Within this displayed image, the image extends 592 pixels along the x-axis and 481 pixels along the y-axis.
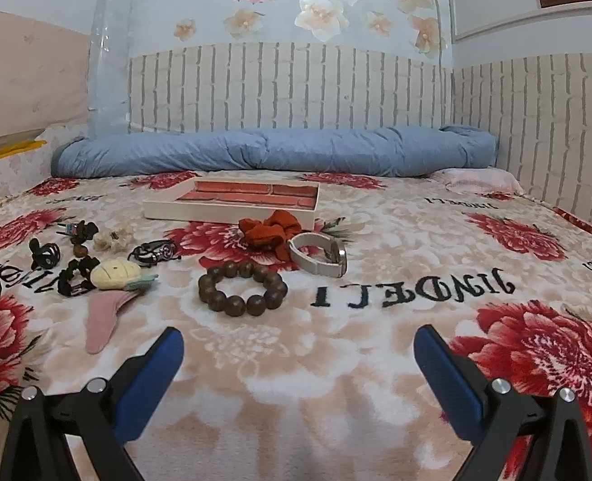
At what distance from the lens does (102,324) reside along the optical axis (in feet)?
0.64

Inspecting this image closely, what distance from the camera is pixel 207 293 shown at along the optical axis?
0.26 metres

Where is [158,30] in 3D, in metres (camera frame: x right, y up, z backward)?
(-0.744, 1.141, -1.049)

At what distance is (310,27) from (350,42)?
0.22m

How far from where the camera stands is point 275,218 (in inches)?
15.41

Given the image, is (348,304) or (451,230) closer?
(348,304)

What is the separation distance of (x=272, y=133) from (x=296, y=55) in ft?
1.80

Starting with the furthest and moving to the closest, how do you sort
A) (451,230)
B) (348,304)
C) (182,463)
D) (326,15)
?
(326,15) > (451,230) > (348,304) > (182,463)

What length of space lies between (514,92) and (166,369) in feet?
4.61

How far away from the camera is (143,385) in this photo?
0.234 ft

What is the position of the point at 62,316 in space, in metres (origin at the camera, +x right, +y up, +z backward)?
(-0.242, -0.077, -0.204)

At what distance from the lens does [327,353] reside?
0.20 meters

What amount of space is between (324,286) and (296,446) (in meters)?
0.20

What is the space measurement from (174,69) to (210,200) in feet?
3.54

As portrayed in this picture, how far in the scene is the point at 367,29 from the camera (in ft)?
3.74

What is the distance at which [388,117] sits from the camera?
1349 mm

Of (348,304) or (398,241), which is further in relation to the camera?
(398,241)

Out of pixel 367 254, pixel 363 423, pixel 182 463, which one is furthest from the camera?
pixel 367 254

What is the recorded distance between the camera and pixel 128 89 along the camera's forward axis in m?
1.16

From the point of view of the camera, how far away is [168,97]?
122.0 cm

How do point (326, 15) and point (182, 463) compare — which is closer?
point (182, 463)

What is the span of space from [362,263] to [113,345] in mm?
304

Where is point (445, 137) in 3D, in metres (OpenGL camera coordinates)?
(0.611, 0.425, -0.971)
